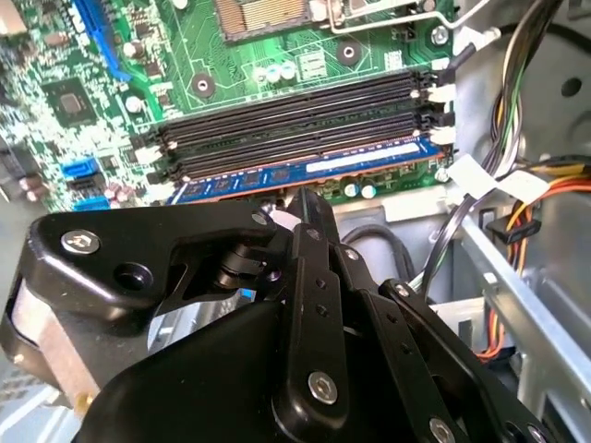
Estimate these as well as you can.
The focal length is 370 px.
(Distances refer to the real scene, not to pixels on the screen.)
The vector from the spot at 505,323 to the spot at 92,274 has a length of 18 cm.
In terms of distance to the camera, between the spot at 505,323 and the spot at 15,205 the larger belongs to the spot at 15,205.
The distance of the spot at 15,205 from the spot at 548,177 is about 28 cm.
The estimated distance from the spot at 321,329 to the spot at 55,399 is 15 cm.
The z-distance from the camera to the spot at 55,399 is 16 cm.
